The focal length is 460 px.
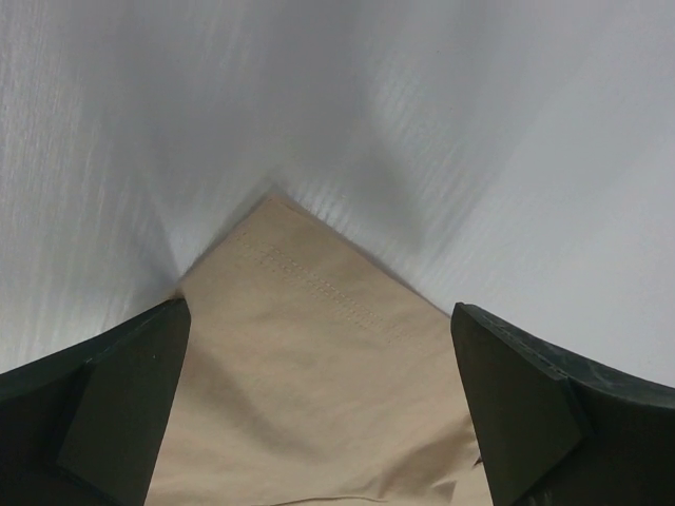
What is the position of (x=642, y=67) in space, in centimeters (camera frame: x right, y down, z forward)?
(9.2, -5.6, 13.8)

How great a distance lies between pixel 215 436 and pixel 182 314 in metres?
0.075

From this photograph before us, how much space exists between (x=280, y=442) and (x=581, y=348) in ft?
0.504

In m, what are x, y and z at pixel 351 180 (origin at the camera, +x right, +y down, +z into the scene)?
(0.004, -0.021, 0.135)

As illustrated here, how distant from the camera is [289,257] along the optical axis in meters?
0.148

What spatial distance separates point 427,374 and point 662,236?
0.114 m

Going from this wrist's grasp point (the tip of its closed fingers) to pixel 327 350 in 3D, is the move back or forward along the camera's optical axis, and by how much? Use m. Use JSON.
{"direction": "forward", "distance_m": 0.033}

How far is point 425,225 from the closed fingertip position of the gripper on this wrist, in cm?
4.6

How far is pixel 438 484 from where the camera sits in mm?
253

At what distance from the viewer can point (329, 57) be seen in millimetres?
112

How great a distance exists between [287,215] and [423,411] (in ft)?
0.443

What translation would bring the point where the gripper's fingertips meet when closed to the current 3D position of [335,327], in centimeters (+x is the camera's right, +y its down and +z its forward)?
(0.6, 1.0, 2.6)

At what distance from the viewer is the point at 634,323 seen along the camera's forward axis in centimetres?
22.5

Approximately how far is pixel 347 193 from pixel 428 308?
0.066 metres

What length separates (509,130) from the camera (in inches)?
5.45

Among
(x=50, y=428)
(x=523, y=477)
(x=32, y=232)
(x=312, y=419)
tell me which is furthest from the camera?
(x=312, y=419)

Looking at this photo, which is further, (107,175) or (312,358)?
(312,358)

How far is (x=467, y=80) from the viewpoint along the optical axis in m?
0.125

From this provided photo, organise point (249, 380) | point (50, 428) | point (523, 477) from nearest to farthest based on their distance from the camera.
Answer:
point (50, 428)
point (523, 477)
point (249, 380)

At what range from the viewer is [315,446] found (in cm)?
21.9

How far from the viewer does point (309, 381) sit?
192 millimetres

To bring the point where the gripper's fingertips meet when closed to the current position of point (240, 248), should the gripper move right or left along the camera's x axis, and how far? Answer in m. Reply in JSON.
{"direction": "left", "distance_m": 0.023}

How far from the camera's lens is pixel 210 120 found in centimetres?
11.3

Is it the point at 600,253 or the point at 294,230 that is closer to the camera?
the point at 294,230

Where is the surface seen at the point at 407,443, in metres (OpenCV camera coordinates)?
(0.036, 0.098, 0.235)

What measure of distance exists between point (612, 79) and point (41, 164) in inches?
6.31

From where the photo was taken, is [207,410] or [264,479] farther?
[264,479]
